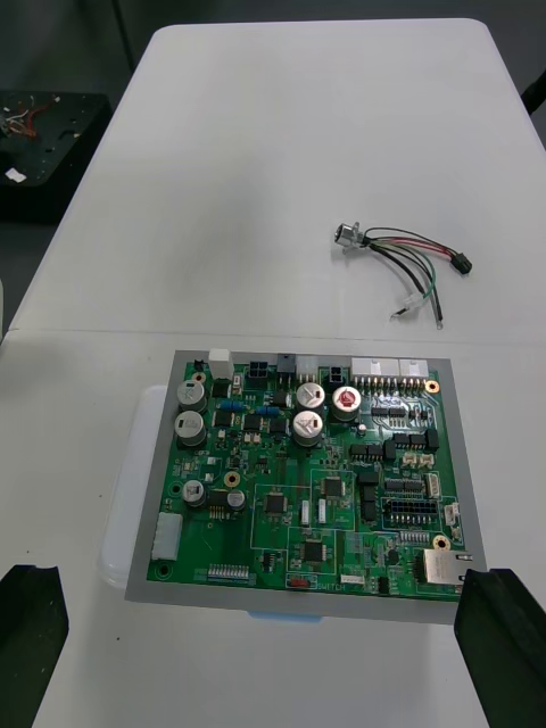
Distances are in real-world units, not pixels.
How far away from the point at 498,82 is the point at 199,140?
566 millimetres

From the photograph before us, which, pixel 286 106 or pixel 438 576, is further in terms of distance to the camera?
pixel 286 106

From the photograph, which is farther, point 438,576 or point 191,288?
point 191,288

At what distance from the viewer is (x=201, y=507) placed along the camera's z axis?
0.849ft

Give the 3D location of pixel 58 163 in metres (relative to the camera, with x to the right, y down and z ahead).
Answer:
(-0.811, -0.788, 1.727)

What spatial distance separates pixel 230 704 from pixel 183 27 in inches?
48.44

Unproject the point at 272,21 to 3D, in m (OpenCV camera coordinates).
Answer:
(0.037, -2.230, 2.860)

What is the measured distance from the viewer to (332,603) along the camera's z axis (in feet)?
0.76

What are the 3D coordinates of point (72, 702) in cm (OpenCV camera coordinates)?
(-14.3, 24.8, 32.4)

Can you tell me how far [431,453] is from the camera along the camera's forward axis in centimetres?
27.0

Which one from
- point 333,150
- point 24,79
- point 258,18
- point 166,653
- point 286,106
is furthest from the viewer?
point 258,18

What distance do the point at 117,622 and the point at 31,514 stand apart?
0.12 metres

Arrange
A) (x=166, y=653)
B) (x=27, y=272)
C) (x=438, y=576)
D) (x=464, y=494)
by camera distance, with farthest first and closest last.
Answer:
1. (x=27, y=272)
2. (x=166, y=653)
3. (x=464, y=494)
4. (x=438, y=576)

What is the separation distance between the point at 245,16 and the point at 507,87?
282.6 centimetres

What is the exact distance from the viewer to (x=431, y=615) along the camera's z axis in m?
0.23

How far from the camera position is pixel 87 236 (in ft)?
2.00

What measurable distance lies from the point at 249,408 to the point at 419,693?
24.3 cm

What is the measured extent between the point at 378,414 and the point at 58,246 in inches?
20.05

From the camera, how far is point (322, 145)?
2.345 ft

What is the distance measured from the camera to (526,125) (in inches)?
28.84

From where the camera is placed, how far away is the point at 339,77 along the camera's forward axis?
845 millimetres

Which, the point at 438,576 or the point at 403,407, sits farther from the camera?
the point at 403,407

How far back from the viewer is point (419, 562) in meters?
0.23
